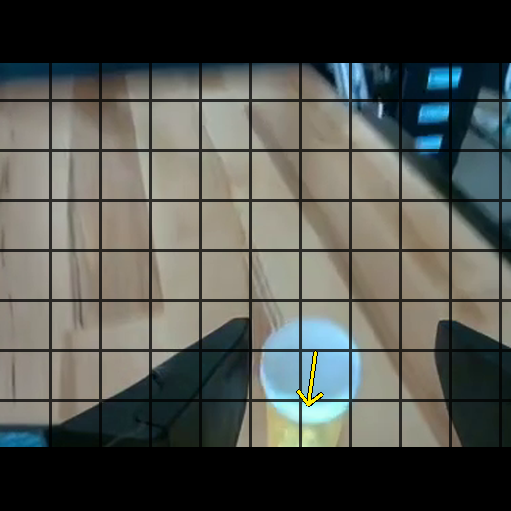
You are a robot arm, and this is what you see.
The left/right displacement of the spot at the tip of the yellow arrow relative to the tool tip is 1 centimetre left.
